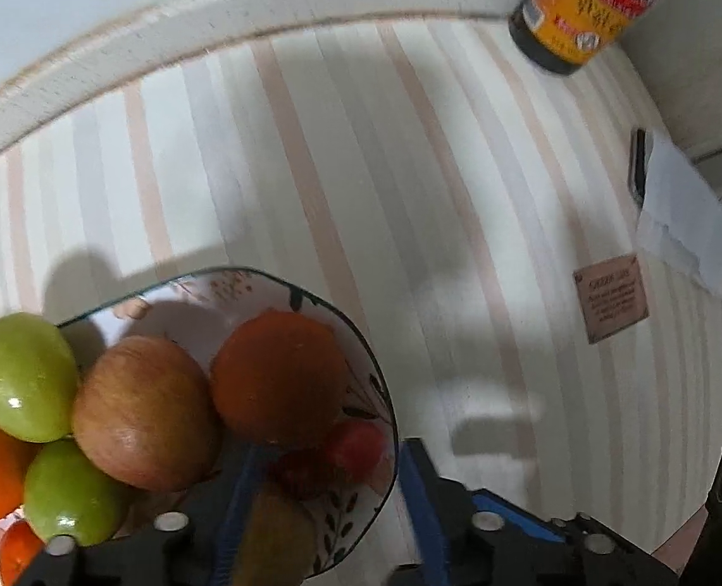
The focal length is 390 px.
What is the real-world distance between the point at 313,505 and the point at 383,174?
18.2cm

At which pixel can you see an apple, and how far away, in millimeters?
(143,413), 118 millimeters

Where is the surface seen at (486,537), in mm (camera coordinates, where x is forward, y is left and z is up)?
(68, -28, -51)

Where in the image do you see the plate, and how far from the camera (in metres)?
[355,524], 0.163 metres

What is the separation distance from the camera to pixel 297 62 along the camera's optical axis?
0.689ft

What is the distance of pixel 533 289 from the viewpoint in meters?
0.220

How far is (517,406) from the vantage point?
8.32 inches

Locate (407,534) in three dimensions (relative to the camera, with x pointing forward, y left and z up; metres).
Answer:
(0.194, -0.030, -0.139)

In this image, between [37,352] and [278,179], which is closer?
[37,352]

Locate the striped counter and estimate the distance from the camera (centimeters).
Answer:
[450, 233], 21.4 centimeters

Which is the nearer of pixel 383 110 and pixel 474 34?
pixel 383 110

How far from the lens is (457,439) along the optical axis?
0.666 ft

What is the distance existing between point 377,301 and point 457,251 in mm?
54

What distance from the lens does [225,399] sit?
134 mm

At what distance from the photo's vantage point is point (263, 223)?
19.7 cm

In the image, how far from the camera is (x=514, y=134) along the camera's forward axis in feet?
0.755

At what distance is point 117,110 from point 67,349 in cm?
15.4

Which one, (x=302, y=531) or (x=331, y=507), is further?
(x=331, y=507)

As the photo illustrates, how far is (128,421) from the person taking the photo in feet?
0.378

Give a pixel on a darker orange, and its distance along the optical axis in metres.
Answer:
[283, 378], 0.134 metres

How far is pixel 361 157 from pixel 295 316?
106mm
